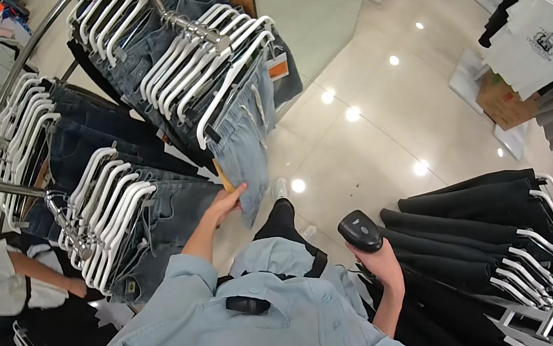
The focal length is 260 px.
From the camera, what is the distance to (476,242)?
1.816 ft

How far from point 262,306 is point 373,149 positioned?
4.900 ft

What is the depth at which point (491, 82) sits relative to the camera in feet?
4.745

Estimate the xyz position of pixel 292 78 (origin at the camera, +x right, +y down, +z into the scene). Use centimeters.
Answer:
(6.0, -36.4, 94.5)

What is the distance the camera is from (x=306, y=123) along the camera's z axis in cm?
168.3

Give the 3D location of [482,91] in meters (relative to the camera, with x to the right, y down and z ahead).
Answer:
(1.722, -0.674, 1.548)

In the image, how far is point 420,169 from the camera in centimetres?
148.4

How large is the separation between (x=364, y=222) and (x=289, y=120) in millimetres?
1306

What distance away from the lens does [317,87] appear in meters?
1.706

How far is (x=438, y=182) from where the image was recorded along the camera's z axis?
1445mm

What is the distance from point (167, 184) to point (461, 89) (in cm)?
215.3

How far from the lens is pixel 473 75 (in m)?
1.583

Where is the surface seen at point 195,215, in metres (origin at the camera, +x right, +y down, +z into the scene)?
(-0.299, 0.157, 0.897)

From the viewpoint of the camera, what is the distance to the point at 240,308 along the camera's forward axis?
1.004 ft

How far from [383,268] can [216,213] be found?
0.427 metres

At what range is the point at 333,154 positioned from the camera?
170.7cm

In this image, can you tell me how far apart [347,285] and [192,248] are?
343 millimetres
